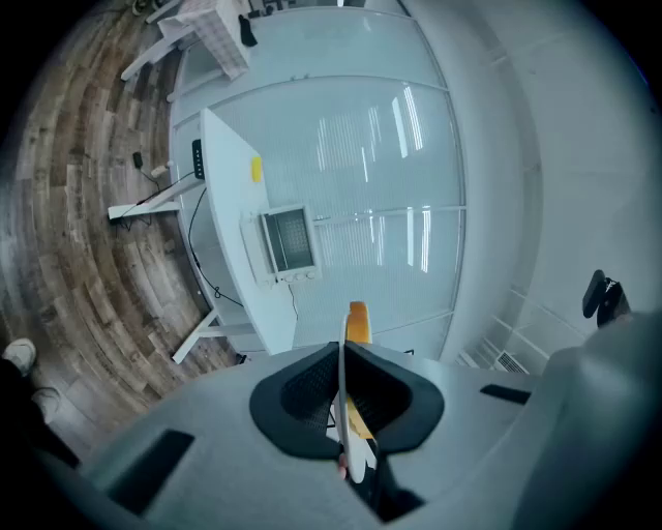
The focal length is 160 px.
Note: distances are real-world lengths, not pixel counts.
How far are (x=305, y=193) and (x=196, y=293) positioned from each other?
126.5 cm

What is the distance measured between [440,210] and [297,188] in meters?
1.13

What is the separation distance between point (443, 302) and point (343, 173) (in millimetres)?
1565

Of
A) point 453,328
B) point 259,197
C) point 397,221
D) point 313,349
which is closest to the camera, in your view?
point 313,349

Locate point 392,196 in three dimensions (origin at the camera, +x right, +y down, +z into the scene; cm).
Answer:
(41.4, -49.8, 104.2)

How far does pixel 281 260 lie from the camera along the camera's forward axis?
0.92 metres

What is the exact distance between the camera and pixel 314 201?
3.299ft

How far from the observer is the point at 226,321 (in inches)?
48.72

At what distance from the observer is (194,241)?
0.97 m

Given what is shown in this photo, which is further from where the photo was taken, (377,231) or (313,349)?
(377,231)

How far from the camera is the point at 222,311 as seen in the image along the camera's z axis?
1.20 meters

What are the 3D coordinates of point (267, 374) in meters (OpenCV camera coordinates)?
(-0.032, 0.052, 0.062)

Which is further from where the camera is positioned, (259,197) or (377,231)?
(377,231)

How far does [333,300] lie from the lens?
1286 mm

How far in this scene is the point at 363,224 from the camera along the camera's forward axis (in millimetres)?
1097

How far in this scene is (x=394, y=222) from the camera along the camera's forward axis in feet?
3.65

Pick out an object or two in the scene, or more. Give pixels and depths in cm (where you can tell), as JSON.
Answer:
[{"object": "white table", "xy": [233, 259], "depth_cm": 50.9}, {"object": "microwave", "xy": [286, 243], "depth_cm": 103.9}, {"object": "food", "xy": [358, 323]}, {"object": "plate", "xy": [342, 383]}]

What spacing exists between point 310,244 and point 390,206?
665mm
